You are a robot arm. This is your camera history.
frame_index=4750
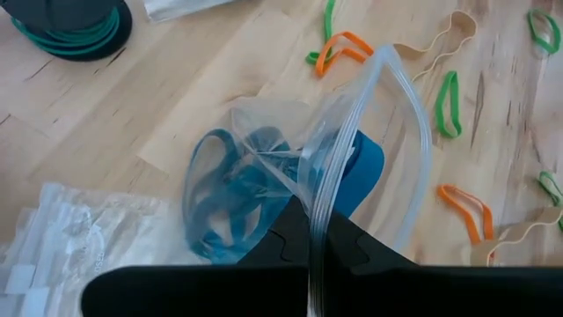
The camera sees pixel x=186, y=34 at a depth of 233 millimetres.
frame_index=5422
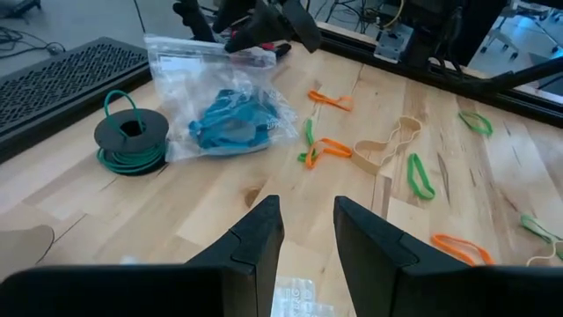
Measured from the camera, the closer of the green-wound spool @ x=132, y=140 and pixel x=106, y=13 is the green-wound spool @ x=132, y=140.
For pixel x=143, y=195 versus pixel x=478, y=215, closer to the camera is pixel x=143, y=195.
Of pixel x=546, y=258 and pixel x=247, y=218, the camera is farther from pixel x=546, y=258.
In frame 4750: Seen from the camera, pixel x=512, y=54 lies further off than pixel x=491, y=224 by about 82 millimetres.
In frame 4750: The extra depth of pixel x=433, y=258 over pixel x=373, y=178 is 105 millimetres.
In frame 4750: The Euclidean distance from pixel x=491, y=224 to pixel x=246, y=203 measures 234 millimetres.
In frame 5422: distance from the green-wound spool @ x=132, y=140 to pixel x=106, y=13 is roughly 2619 millimetres
